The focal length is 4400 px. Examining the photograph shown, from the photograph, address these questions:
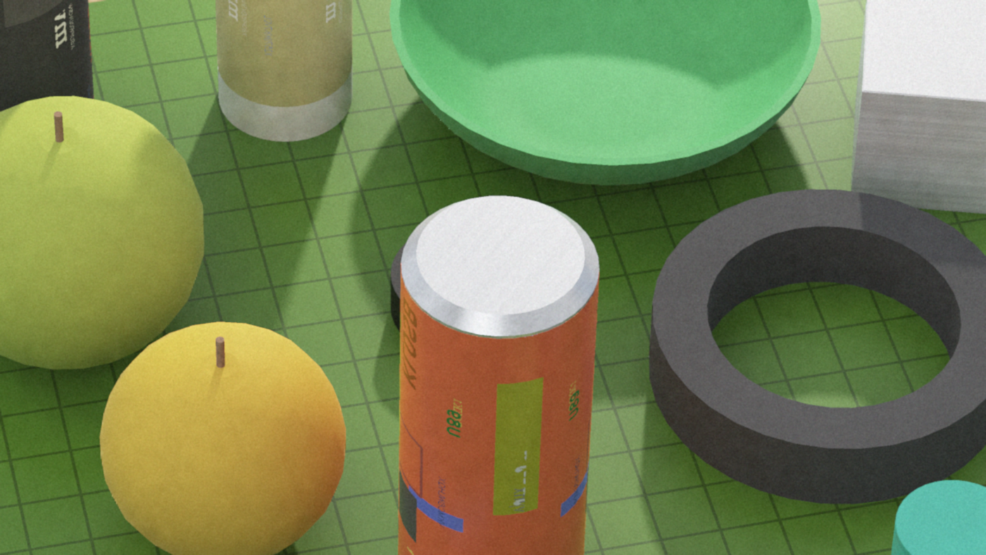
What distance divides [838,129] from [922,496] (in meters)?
0.36

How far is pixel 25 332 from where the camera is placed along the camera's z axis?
1285 millimetres

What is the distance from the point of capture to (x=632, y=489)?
129.6 cm

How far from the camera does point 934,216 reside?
1.35 m

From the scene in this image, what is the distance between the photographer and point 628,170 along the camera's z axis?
1.35 m

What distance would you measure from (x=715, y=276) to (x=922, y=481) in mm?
90

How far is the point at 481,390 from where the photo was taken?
1173 millimetres

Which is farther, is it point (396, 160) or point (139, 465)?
point (396, 160)

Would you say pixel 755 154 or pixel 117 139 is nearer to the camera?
pixel 117 139

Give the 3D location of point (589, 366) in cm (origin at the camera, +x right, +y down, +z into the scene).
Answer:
(2.6, 2.4, 119.1)

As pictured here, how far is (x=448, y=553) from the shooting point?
122.4 cm

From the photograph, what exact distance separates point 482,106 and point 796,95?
103mm

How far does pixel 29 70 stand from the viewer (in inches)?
52.64

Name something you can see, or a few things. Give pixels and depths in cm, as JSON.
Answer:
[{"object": "bowl", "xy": [607, 79], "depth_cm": 141.6}]

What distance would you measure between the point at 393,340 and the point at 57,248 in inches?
4.68

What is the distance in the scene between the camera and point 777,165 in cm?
139.5

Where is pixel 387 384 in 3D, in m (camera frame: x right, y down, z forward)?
(-0.032, 0.032, 1.324)
